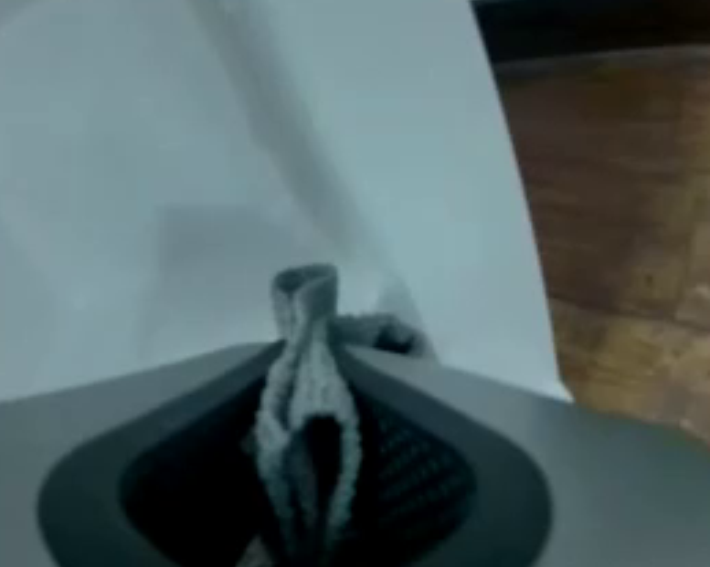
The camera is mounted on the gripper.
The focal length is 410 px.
Q1. Compute the norm of the vector from the cloth near column 308, row 376 to the spot at column 360, row 420.
A1. 1.7 centimetres

Q2. I need the actual distance from the spot at column 72, row 83 to the spot at column 382, row 417, not the on-screen one.
A2. 23.3 centimetres

Q3. Judging from the image, how far is the spot at column 130, row 36 from the spot at column 239, row 398?
A3. 20.4 centimetres

Q4. The spot at column 363, row 439 and the spot at column 185, row 212: distance?
A4. 18.6 centimetres

